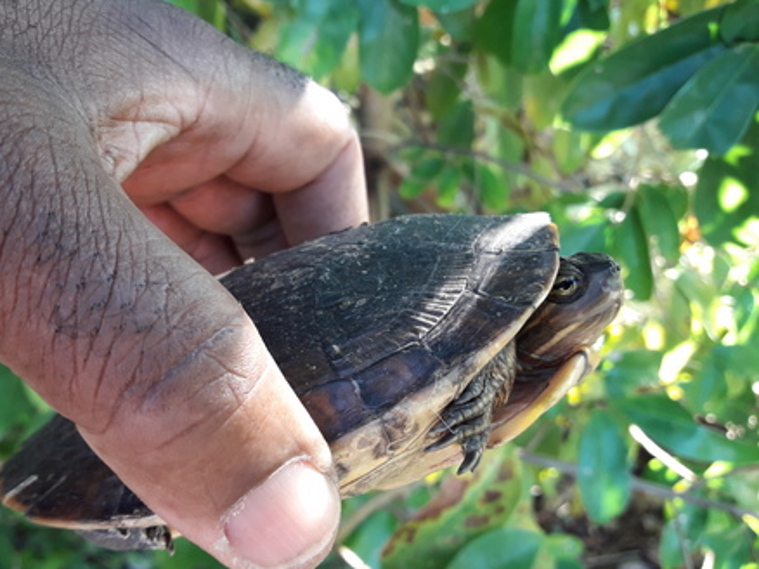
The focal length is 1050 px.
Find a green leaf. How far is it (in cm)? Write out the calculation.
Position in the image: (642, 75)
Opposite edges: (570, 122), (720, 14)
Apparent size = sqrt((720 - 570)^2 + (122 - 14)^2) = 185 px
Physical size ≈ 5.1 cm
Depth = focal length * physical size / apparent size = 1050 * 5.1 / 185 = 28.9 cm
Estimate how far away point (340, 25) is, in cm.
30.6
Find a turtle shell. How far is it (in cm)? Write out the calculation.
Position in the image: (343, 354)
Opposite edges: (21, 510), (557, 250)
Apparent size = sqrt((557 - 21)^2 + (510 - 250)^2) = 596 px
Physical size ≈ 13.6 cm
Depth = focal length * physical size / apparent size = 1050 * 13.6 / 596 = 24.0 cm
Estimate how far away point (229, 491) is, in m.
0.203
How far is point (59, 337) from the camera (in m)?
0.192
